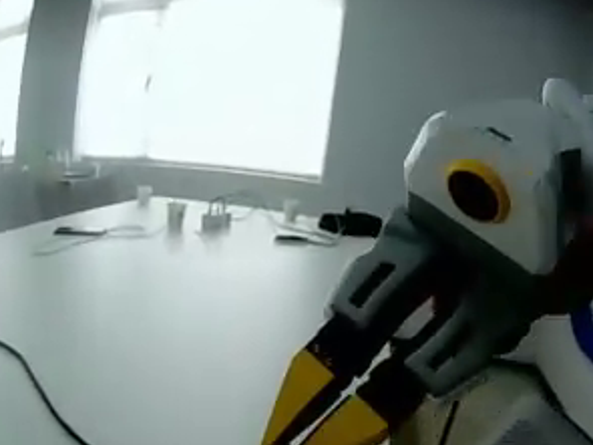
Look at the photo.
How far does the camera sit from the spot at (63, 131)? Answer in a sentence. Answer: Along the camera's viewing axis, the spot at (63, 131) is 292 cm out.
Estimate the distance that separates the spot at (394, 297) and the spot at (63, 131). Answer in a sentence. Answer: The direct distance between the spot at (394, 297) and the spot at (63, 131) works out to 338 cm.
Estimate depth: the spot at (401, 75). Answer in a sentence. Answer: By my estimate, the spot at (401, 75) is 229 cm from the camera.
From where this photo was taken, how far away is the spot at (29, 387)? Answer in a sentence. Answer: The spot at (29, 387) lies at roughly 42 cm from the camera.
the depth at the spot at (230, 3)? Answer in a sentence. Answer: Measured from the camera, the spot at (230, 3) is 254 cm away.
